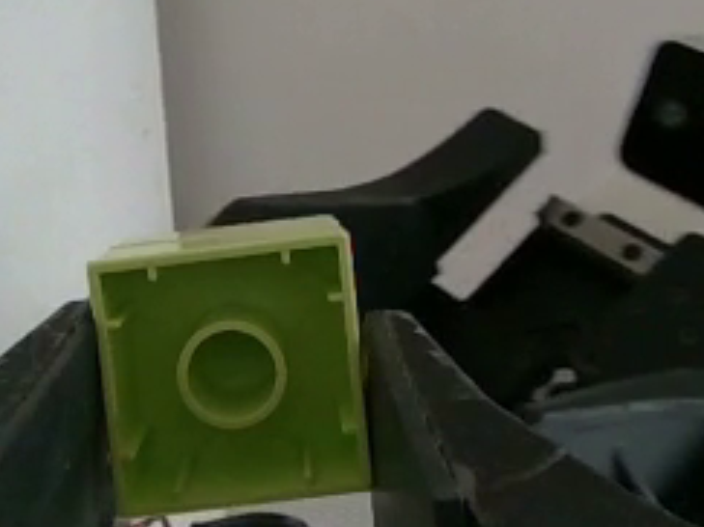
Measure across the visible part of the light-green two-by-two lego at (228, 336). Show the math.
Real size: about 3.4 cm
Edges: (215, 230), (250, 506)
Size in the image = sqrt((250 - 215)^2 + (506 - 230)^2) = 278 px
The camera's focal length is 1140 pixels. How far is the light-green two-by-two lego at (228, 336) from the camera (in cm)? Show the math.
Depth = focal length * real size / size in the image = 1140 * 3.4 / 278 = 13.9 cm
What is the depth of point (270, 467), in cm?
13.7
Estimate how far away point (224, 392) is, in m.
0.137
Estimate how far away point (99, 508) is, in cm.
13.2
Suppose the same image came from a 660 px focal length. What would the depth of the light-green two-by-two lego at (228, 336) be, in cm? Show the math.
Depth = focal length * real size / size in the image = 660 * 3.4 / 278 = 8.1 cm
